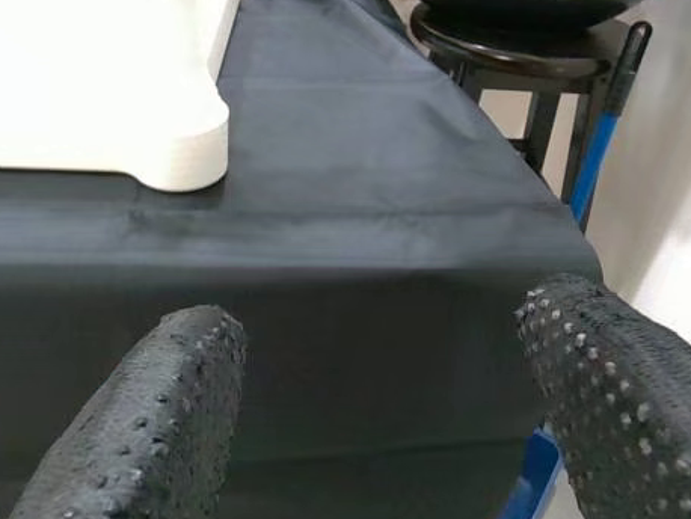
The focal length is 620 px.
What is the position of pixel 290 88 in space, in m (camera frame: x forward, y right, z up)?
(0.476, -0.042, 0.132)

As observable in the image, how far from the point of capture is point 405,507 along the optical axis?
430 millimetres

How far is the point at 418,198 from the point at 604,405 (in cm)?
28.5

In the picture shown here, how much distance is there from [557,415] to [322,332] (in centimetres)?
22.7

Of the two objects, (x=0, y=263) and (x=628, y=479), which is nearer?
(x=628, y=479)

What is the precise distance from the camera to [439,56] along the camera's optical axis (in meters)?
0.647

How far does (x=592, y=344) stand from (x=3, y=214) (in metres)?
0.312

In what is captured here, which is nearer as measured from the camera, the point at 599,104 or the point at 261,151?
the point at 261,151

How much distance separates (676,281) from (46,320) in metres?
0.737

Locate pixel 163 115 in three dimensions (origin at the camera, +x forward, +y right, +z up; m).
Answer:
(0.326, -0.097, 0.076)

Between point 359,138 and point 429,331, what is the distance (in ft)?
0.507

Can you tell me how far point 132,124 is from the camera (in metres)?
0.331

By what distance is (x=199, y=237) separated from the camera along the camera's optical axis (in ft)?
1.022

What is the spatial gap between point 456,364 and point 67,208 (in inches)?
8.83

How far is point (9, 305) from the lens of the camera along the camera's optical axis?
29.1 cm

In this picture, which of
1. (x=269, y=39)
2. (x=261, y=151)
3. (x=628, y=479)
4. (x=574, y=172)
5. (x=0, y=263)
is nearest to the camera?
(x=628, y=479)

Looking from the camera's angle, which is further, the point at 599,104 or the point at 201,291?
the point at 599,104

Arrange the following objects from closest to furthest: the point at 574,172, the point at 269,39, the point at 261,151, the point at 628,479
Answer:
the point at 628,479 < the point at 261,151 < the point at 269,39 < the point at 574,172

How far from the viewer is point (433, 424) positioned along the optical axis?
366 mm

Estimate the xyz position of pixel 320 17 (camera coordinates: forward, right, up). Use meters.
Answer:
(0.637, -0.026, 0.250)

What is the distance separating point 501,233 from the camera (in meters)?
0.333

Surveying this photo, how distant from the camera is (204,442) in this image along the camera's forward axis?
77 millimetres

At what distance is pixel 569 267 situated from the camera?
1.044 feet
